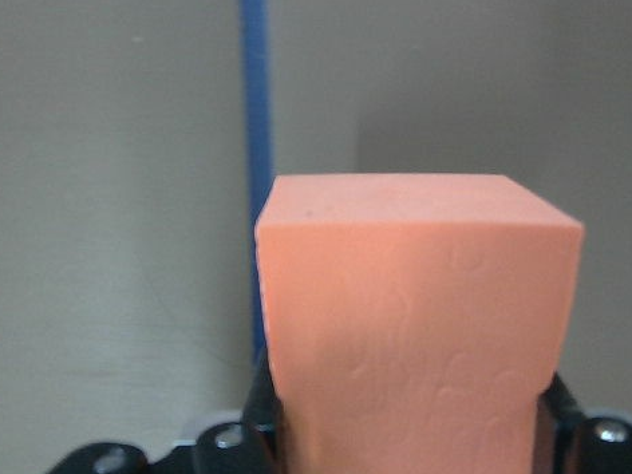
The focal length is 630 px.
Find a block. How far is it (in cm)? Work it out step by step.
Location: (418, 291)
Edge pixels: (267, 340), (561, 340)
Size in pixels = 561 − 267 = 294 px
Real size ≈ 5.8 cm
Depth = focal length × real size / size in pixels = 630 × 5.8 / 294 = 12.4 cm
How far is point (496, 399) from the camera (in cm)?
12.7
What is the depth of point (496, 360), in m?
0.125
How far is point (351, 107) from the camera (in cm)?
22.2
